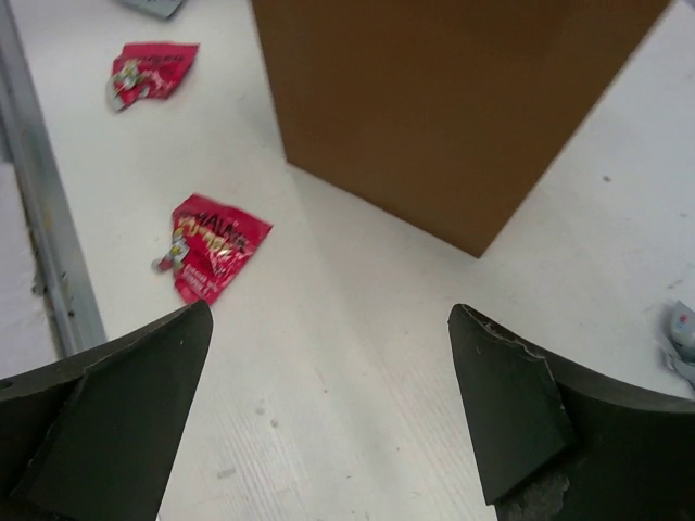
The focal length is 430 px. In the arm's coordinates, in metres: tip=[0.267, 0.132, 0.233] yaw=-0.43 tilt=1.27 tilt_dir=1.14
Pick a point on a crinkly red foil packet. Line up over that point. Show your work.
Crinkly red foil packet: pixel (215, 238)
Where the gripper would land: (343, 384)
Offset right in the image ~ -0.116 m
Offset up in the image ~ 0.125 m
Image right, in the arm's axes = (cos(yaw), sin(yaw)) = (cos(-0.43), sin(-0.43)) = (0.909, -0.417)
Image up, in the arm's axes = (-sin(yaw), cos(yaw)) = (0.417, 0.909)
Move = offset right * image right + offset up * image up = -0.116 * (0.909, -0.417) + 0.125 * (0.417, 0.909) = (-0.053, 0.162) m
New position = tip + move = (0.267, 0.132) + (-0.053, 0.162) = (0.214, 0.294) m
Length of the move = sqrt((-0.053)**2 + 0.162**2) = 0.170 m
Lined up already (within 0.02 m)? 0.170 >= 0.02, so no
